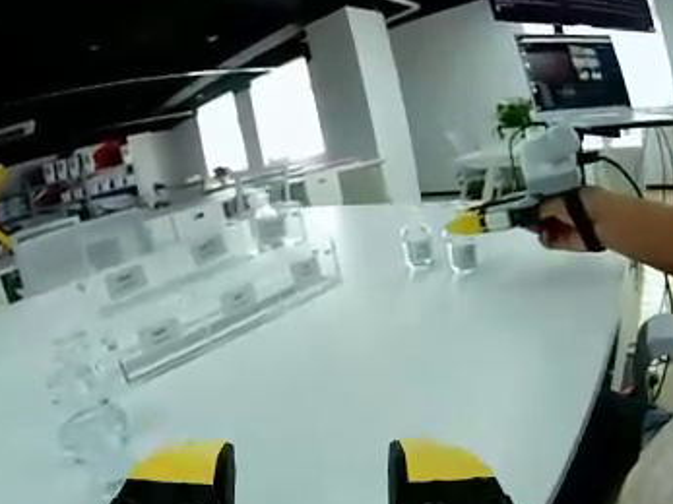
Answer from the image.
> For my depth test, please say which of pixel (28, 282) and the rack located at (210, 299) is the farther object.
pixel (28, 282)
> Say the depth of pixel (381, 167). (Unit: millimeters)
4571
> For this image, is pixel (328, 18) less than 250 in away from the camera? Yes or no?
yes
